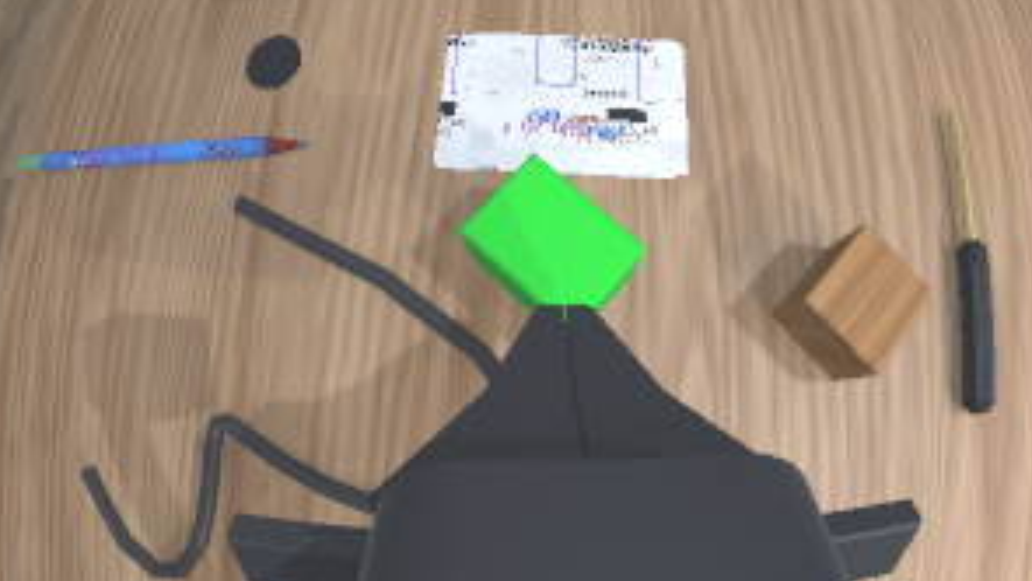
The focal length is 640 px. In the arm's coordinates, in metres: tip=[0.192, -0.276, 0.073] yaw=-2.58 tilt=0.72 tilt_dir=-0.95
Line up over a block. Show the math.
Block: pixel (550, 243)
Going straight down, the gripper lands at: (562, 315)
Gap right in the picture ≈ -0.002 m
Gap up in the picture ≈ 0.019 m
Picture right, in the arm's axes = (cos(yaw), sin(yaw)) = (cos(-2.58), sin(-2.58)) = (-0.846, -0.533)
Picture up, in the arm's axes = (-sin(yaw), cos(yaw)) = (0.533, -0.846)
Move = gap right × picture right + gap up × picture up = -0.002 × (-0.846, -0.533) + 0.019 × (0.533, -0.846) = (0.012, -0.015) m
Goal = tip + move = (0.192, -0.276) + (0.012, -0.015) = (0.204, -0.291) m
Distance to move = √(0.012² + (-0.015)²) = 0.019 m
Lined up before the move (within 0.02 m)? 0.019 < 0.02, so yes
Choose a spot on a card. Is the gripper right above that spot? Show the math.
Card: pixel (564, 106)
Going straight down, the gripper lands at: (562, 315)
Gap right in the picture ≈ 0.003 m
Gap up in the picture ≈ 0.077 m
Picture right, in the arm's axes = (cos(yaw), sin(yaw)) = (cos(-2.58), sin(-2.58)) = (-0.846, -0.533)
Picture up, in the arm's axes = (-sin(yaw), cos(yaw)) = (0.533, -0.846)
Move = gap right × picture right + gap up × picture up = 0.003 × (-0.846, -0.533) + 0.077 × (0.533, -0.846) = (0.039, -0.067) m
Goal = tip + move = (0.192, -0.276) + (0.039, -0.067) = (0.231, -0.343) m
Distance to move = √(0.039² + (-0.067)²) = 0.078 m
Lined up (within 0.02 m)? 0.078 ≥ 0.02, so no
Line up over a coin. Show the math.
Coin: pixel (274, 61)
Going straight down, the gripper lands at: (562, 315)
Gap right in the picture ≈ -0.108 m
Gap up in the picture ≈ 0.100 m
Picture right, in the arm's axes = (cos(yaw), sin(yaw)) = (cos(-2.58), sin(-2.58)) = (-0.846, -0.533)
Picture up, in the arm's axes = (-sin(yaw), cos(yaw)) = (0.533, -0.846)
Move = gap right × picture right + gap up × picture up = -0.108 × (-0.846, -0.533) + 0.100 × (0.533, -0.846) = (0.145, -0.027) m
Goal = tip + move = (0.192, -0.276) + (0.145, -0.027) = (0.337, -0.303) m
Distance to move = √(0.145² + (-0.027)²) = 0.147 m
Lined up before the move (within 0.02 m)? 0.147 ≥ 0.02, so no
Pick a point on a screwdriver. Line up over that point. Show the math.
Screwdriver: pixel (974, 292)
Going straight down, the gripper lands at: (562, 315)
Gap right in the picture ≈ 0.144 m
Gap up in the picture ≈ 0.007 m
Picture right, in the arm's axes = (cos(yaw), sin(yaw)) = (cos(-2.58), sin(-2.58)) = (-0.846, -0.533)
Picture up, in the arm's axes = (-sin(yaw), cos(yaw)) = (0.533, -0.846)
Move = gap right × picture right + gap up × picture up = 0.144 × (-0.846, -0.533) + 0.007 × (0.533, -0.846) = (-0.118, -0.083) m
Goal = tip + move = (0.192, -0.276) + (-0.118, -0.083) = (0.074, -0.359) m
Distance to move = √((-0.118)² + (-0.083)²) = 0.144 m
Lined up before the move (within 0.02 m)? 0.144 ≥ 0.02, so no
